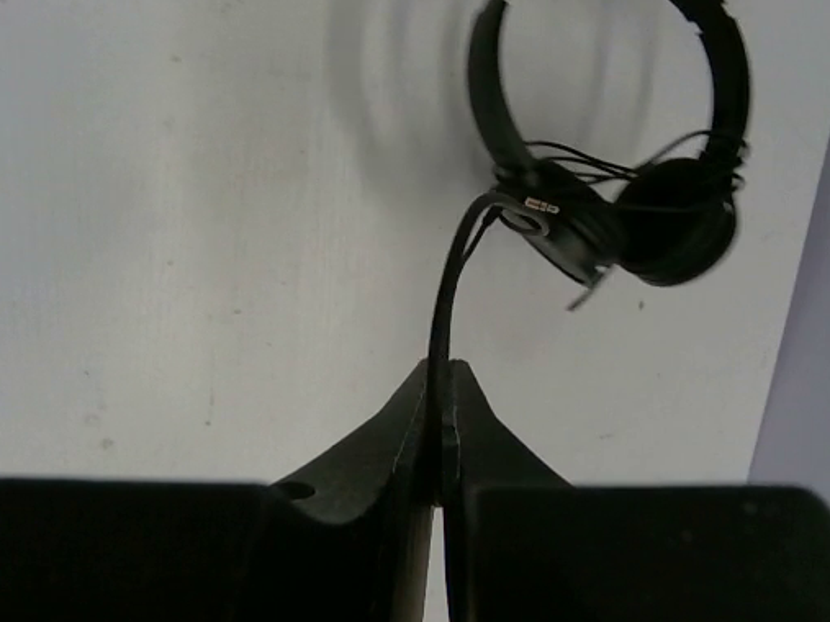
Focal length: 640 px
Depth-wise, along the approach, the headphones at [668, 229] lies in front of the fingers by 0.16 meters.
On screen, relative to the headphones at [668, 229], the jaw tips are lower.
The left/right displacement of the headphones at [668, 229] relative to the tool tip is 0.11 meters right.
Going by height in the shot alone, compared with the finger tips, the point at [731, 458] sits lower.
